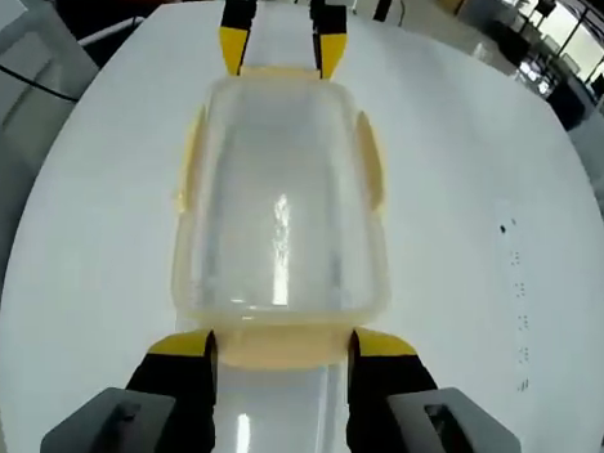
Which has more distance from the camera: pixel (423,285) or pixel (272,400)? pixel (423,285)
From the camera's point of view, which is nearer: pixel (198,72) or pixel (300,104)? pixel (300,104)
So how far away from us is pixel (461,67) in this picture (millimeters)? 466
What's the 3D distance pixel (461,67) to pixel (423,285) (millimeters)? 533
